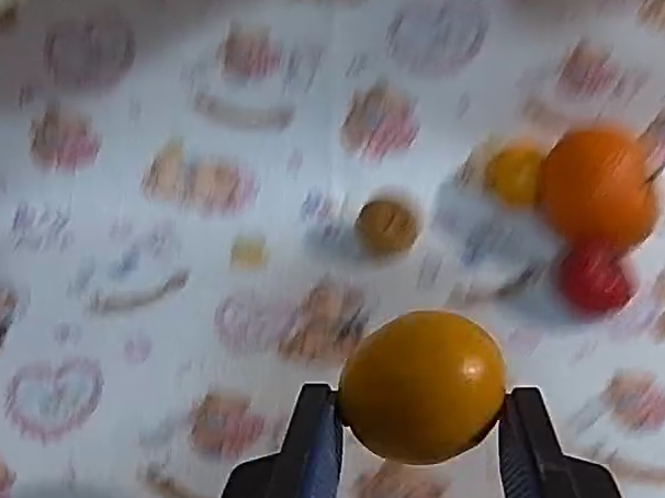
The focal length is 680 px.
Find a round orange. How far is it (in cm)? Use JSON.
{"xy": [598, 185], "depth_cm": 23.3}
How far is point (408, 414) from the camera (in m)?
0.109
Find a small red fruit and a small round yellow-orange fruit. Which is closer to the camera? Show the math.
Small red fruit: at (595, 275), depth ≈ 22.3 cm
Small round yellow-orange fruit: at (423, 385), depth ≈ 11.0 cm
Compare the depths: 11.0 < 22.3
Answer: small round yellow-orange fruit
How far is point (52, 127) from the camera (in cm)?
24.2
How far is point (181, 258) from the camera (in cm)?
24.7
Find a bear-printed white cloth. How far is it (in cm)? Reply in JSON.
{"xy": [154, 290], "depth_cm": 23.5}
